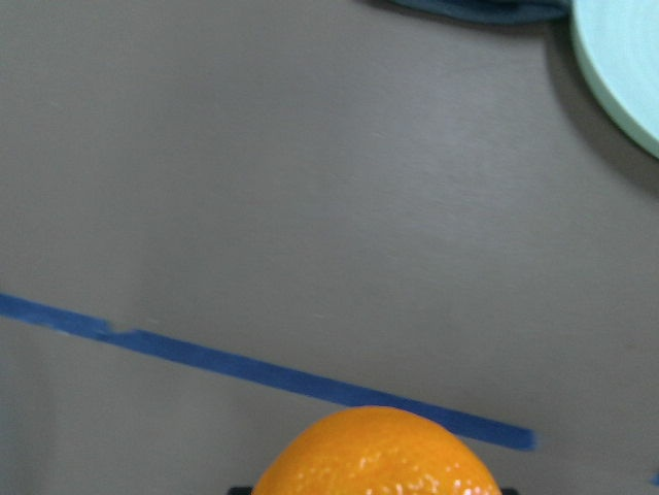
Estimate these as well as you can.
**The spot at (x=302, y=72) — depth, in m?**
0.252

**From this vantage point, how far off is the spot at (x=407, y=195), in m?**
0.236

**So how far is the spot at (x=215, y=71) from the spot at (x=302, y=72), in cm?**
4.5

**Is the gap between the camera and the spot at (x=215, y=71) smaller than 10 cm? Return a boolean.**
False

